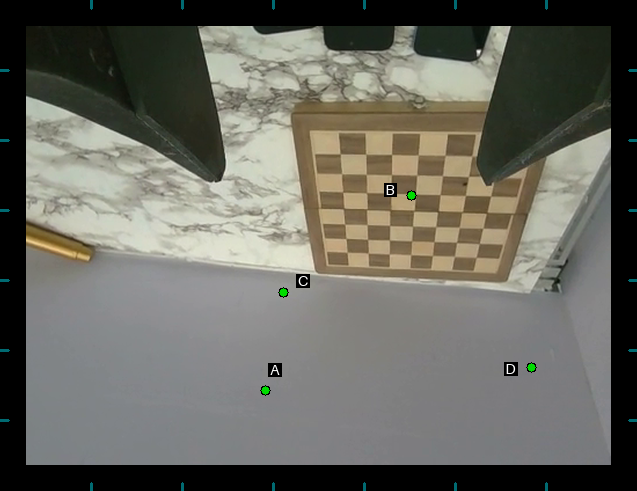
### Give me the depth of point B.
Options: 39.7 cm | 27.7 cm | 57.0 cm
57.0 cm

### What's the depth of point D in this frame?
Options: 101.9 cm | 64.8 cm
64.8 cm

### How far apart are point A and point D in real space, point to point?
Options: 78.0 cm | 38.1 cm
38.1 cm

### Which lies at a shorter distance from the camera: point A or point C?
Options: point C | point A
point A

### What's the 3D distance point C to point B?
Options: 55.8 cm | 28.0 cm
28.0 cm

